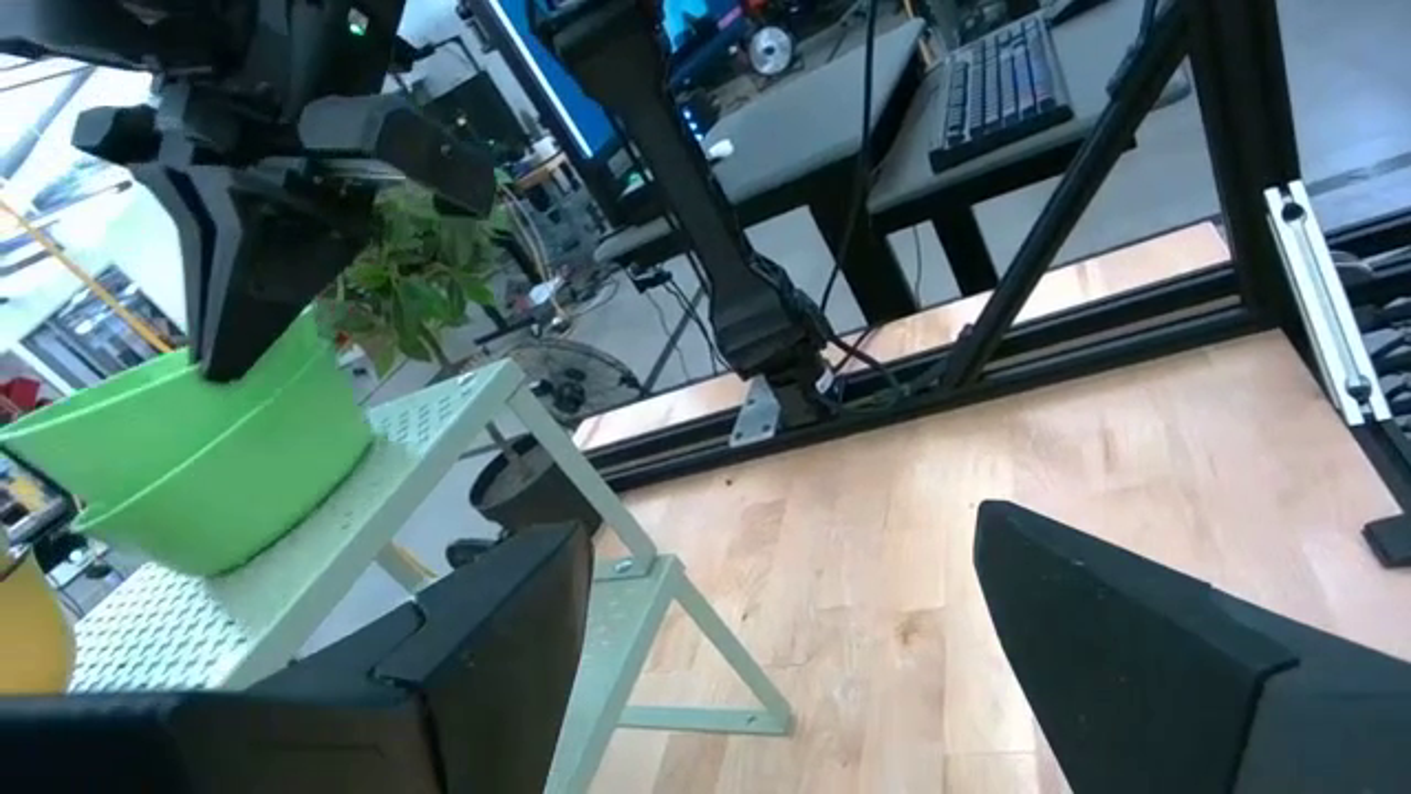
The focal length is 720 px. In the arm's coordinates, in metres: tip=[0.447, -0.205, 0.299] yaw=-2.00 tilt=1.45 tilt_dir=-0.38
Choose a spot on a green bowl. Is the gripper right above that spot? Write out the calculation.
Green bowl: pixel (237, 495)
Spot straight below the gripper: below the image
Error right in the image ~ -0.205 m
Error up in the image ~ 0.131 m
Image right, in the arm's axes = (cos(yaw), sin(yaw)) = (cos(-2.00), sin(-2.00)) = (-0.416, -0.909)
Image up, in the arm's axes = (-sin(yaw), cos(yaw)) = (0.909, -0.416)
Move = error right * image right + error up * image up = -0.205 * (-0.416, -0.909) + 0.131 * (0.909, -0.416) = (0.204, 0.132) m
New position = tip + move = (0.447, -0.205) + (0.204, 0.132) = (0.651, -0.073) m
Distance to move = sqrt(0.204**2 + 0.132**2) = 0.243 m
Lined up (within 0.02 m)? 0.243 >= 0.02, so no
